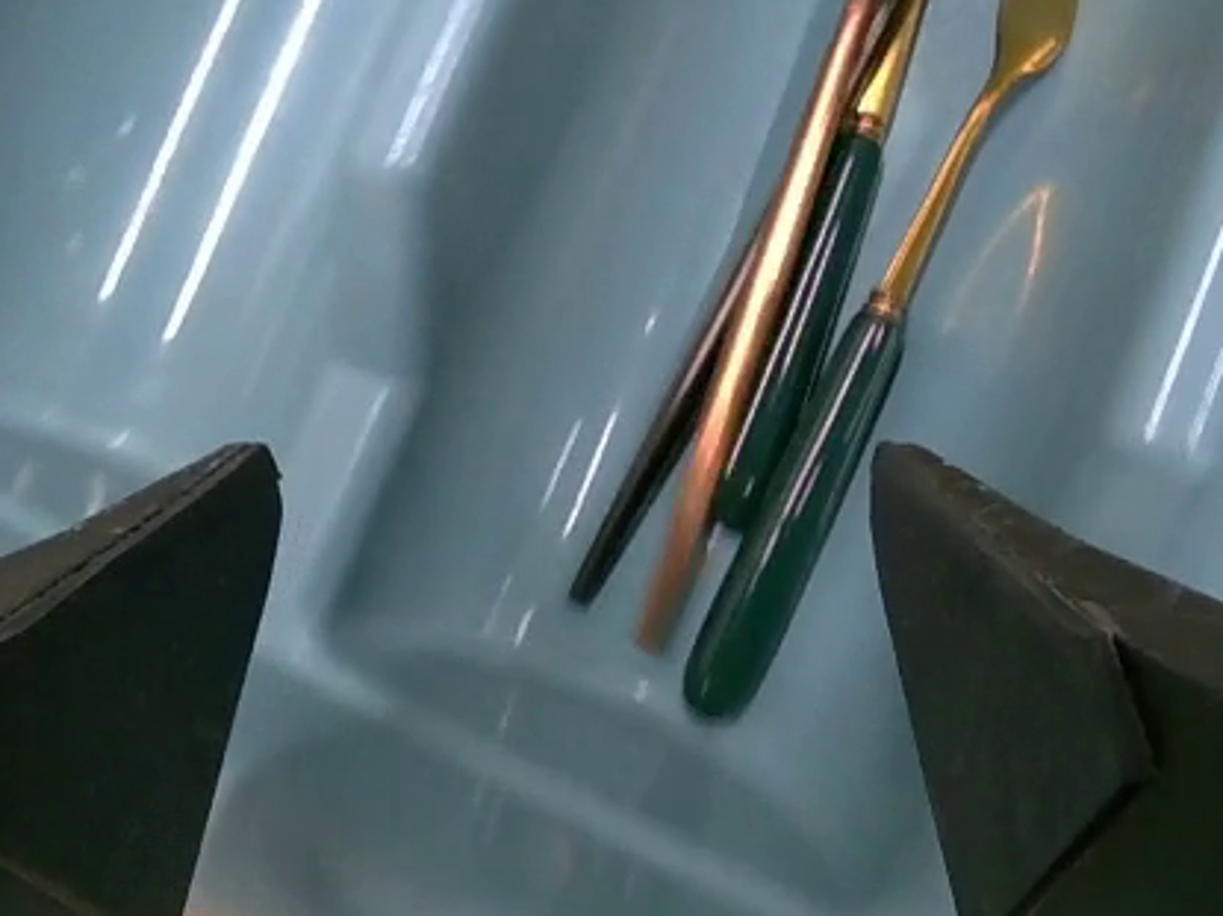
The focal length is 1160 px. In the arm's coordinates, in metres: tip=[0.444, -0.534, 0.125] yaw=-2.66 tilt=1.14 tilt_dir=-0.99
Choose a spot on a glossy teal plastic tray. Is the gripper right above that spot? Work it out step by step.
Glossy teal plastic tray: pixel (101, 63)
Where the gripper would land: (674, 522)
Gap right in the image ~ -0.121 m
Gap up in the image ~ 0.101 m
Image right, in the arm's axes = (cos(yaw), sin(yaw)) = (cos(-2.66), sin(-2.66)) = (-0.886, -0.463)
Image up, in the arm's axes = (-sin(yaw), cos(yaw)) = (0.463, -0.886)
Move = gap right * image right + gap up * image up = -0.121 * (-0.886, -0.463) + 0.101 * (0.463, -0.886) = (0.154, -0.033) m
Target = tip + move = (0.444, -0.534) + (0.154, -0.033) = (0.598, -0.567) m
Length of the move = sqrt(0.154**2 + (-0.033)**2) = 0.157 m
Lined up (within 0.02 m)? 0.157 >= 0.02, so no
